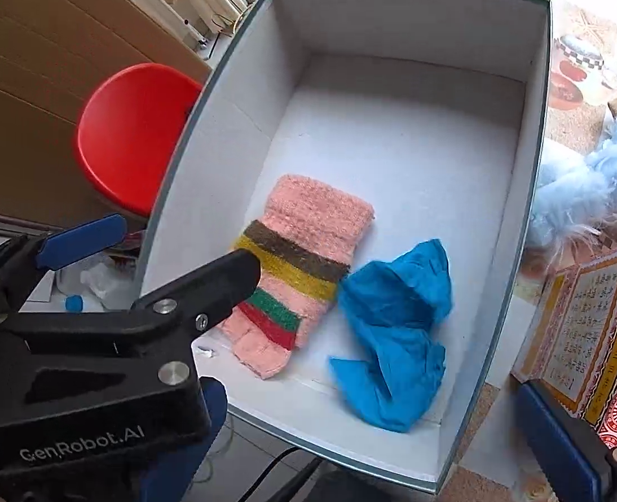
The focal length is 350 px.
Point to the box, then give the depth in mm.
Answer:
[410,120], 250 mm

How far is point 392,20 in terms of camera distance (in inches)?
8.52

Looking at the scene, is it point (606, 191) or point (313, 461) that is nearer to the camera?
point (606, 191)

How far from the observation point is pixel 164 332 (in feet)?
0.270

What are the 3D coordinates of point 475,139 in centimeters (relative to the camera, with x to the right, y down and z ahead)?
(12.0, -8.5, 22.8)

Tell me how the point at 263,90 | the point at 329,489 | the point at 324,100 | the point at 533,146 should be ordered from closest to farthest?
1. the point at 533,146
2. the point at 263,90
3. the point at 324,100
4. the point at 329,489

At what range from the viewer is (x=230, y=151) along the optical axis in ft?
0.827

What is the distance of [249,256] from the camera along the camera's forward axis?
4.85 inches

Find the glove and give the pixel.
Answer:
(298,278)

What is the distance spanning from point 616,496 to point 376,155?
25.2 cm

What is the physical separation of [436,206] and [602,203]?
0.379 feet

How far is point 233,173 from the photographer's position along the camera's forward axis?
0.863ft

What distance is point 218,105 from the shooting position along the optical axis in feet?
0.730

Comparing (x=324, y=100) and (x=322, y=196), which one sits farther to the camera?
(x=324, y=100)

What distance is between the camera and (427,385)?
0.193m

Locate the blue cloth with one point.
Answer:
[399,340]

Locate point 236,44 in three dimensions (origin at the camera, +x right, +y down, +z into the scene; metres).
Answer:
(-0.057, -0.146, 0.215)

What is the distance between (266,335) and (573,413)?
0.666 feet

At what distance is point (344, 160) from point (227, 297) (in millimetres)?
188

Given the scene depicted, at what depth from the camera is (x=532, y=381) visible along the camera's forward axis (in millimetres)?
88
